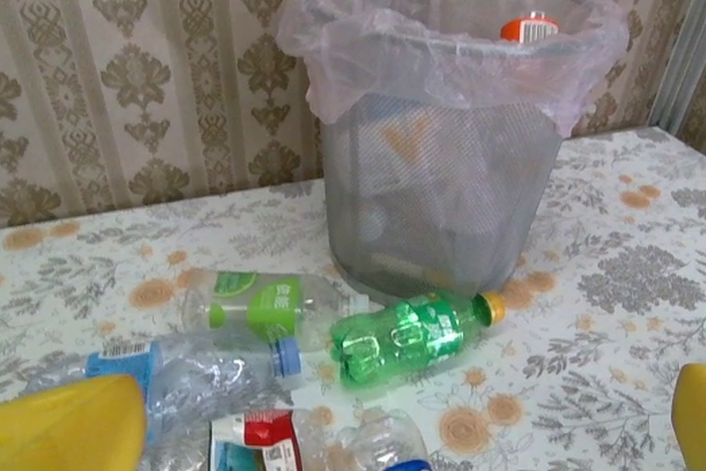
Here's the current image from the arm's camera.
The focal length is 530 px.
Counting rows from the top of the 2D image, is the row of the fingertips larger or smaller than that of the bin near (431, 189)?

The row number is larger for the fingertips.

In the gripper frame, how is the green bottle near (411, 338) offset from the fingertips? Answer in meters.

Go 0.011 m to the right, 0.219 m down and 0.274 m forward.

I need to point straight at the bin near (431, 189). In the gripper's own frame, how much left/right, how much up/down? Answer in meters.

In the gripper's own frame, pointing the fingers straight at the bin near (431, 189) calls for a shift of 0.027 m to the right and 0.105 m down.

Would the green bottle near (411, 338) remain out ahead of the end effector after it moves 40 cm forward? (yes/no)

no

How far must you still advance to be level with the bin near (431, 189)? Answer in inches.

I'd say 12.6 in.

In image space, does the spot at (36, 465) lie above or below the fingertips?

In the frame, the spot at (36, 465) is below the fingertips.

